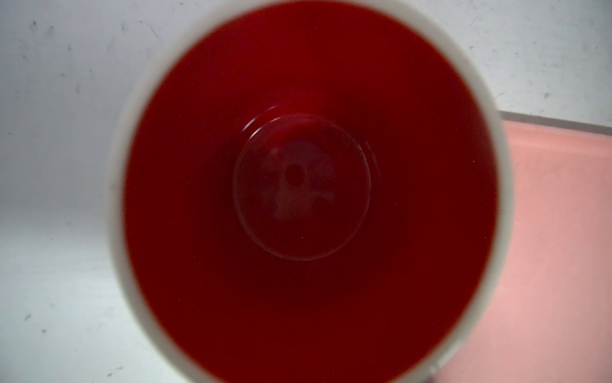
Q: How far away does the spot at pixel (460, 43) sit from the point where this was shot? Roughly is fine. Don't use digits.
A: thirteen centimetres
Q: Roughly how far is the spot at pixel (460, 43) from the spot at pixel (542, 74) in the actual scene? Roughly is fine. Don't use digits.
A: six centimetres
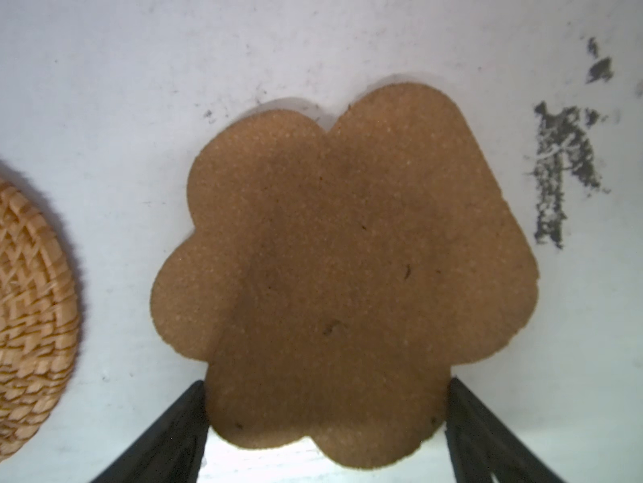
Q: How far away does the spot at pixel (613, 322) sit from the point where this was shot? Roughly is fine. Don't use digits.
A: ten centimetres
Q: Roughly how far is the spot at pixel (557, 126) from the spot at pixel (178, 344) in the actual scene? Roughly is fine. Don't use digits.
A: fifteen centimetres
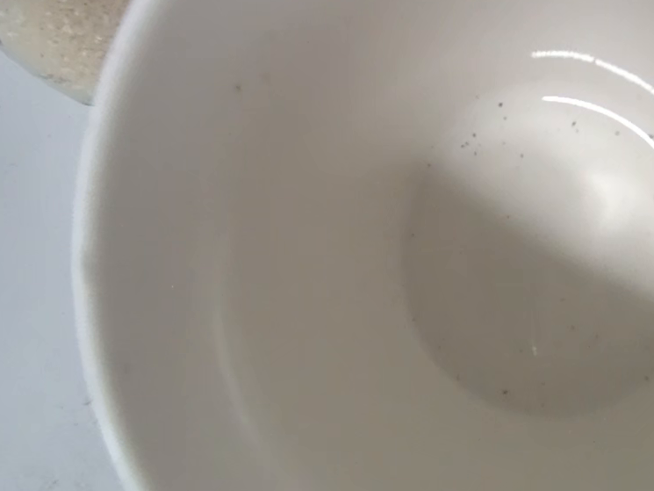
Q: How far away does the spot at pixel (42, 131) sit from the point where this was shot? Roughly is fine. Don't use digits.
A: thirty centimetres
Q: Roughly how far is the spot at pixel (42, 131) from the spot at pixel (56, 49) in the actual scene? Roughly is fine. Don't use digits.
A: five centimetres
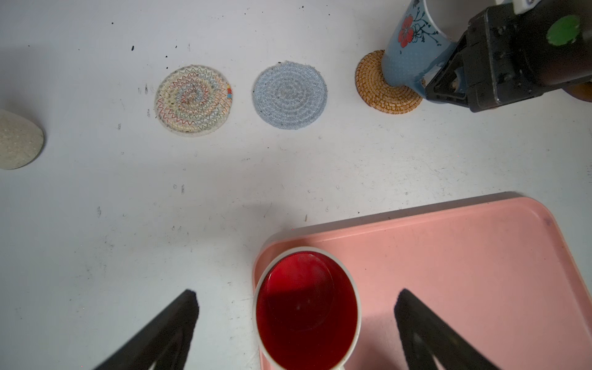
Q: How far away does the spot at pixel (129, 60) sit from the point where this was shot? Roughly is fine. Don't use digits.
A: thirty-one centimetres
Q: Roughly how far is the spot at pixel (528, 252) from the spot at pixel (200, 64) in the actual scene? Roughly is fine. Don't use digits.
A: fifty centimetres
